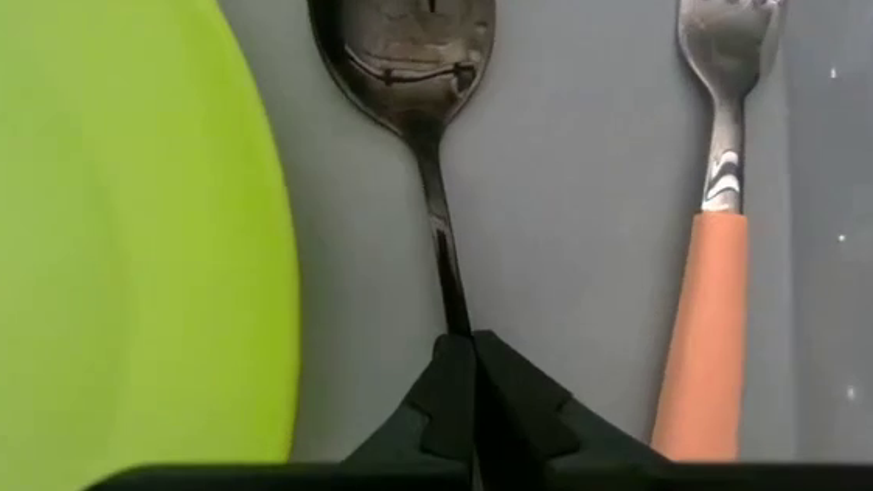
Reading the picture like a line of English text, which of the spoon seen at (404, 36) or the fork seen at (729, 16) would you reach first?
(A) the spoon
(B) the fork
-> (A) the spoon
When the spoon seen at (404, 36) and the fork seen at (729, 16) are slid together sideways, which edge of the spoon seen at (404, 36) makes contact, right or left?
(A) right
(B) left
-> (A) right
